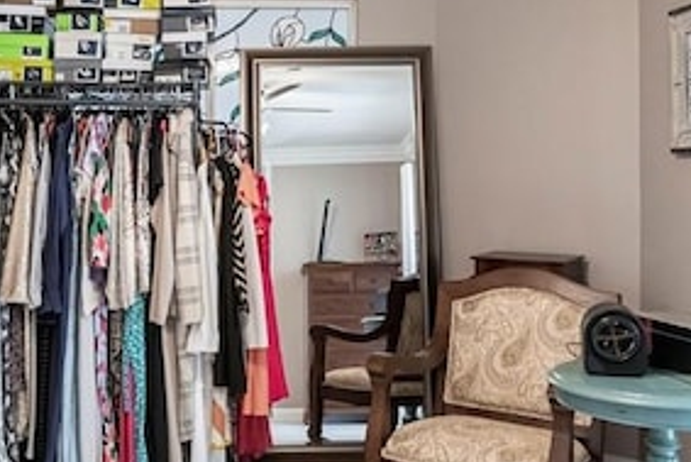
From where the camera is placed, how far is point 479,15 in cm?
398

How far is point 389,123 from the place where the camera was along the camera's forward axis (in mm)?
3981

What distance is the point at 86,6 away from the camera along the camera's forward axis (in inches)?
140

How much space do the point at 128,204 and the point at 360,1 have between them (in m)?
1.56

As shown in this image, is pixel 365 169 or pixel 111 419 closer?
pixel 111 419

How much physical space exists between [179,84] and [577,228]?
1820mm

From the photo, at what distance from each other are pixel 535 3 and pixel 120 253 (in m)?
2.12

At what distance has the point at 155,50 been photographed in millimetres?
3645

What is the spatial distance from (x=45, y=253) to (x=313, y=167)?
51.8 inches

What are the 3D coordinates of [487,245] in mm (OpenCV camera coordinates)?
(619, 62, 3997)

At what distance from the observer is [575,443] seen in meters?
2.95

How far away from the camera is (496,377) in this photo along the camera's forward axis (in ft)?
11.0

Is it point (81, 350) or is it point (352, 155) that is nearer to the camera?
point (81, 350)

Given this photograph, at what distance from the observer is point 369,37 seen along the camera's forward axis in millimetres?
4006

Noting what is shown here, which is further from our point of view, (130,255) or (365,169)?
(365,169)

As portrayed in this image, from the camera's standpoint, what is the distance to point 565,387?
252cm

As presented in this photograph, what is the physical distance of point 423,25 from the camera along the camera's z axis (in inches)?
160

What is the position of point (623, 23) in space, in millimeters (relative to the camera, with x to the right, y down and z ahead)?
(1139, -869, 3745)

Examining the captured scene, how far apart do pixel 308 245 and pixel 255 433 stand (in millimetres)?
854

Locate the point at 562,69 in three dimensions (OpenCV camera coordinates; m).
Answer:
(0.92, -0.70, 3.85)

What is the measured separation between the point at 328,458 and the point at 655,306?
1514 millimetres
